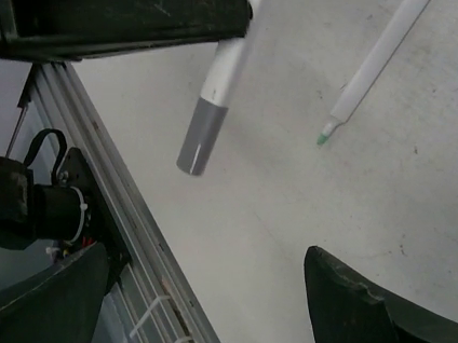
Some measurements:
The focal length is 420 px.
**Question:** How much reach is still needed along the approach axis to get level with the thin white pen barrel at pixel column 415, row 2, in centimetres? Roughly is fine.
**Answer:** 16

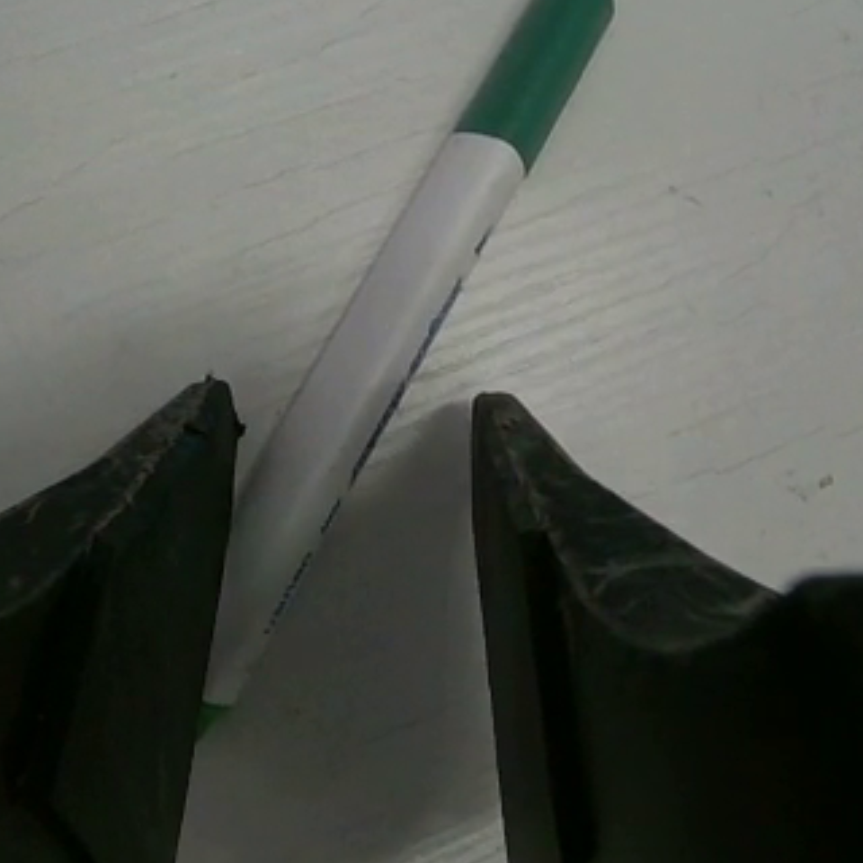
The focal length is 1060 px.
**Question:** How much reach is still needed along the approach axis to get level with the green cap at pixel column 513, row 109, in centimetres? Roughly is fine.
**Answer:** 4

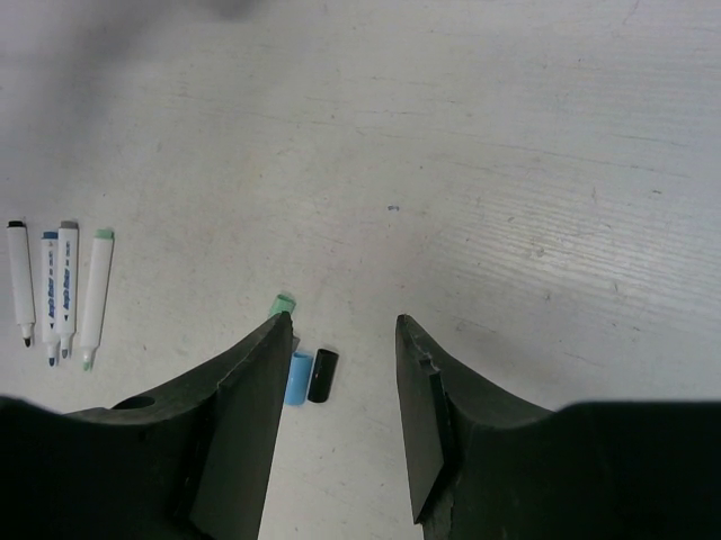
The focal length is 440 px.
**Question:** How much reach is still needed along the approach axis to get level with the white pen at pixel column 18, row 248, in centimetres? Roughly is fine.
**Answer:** 18

